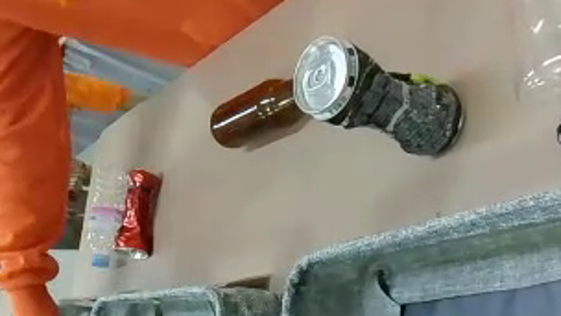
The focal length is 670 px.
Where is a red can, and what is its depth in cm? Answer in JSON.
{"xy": [137, 215], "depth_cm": 96.2}
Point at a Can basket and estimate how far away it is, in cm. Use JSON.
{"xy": [469, 237], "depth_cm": 38.4}
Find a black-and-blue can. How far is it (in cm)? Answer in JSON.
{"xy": [370, 95], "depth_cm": 44.4}
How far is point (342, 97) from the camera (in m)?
0.430
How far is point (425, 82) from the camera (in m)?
0.486
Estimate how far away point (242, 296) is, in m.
0.575
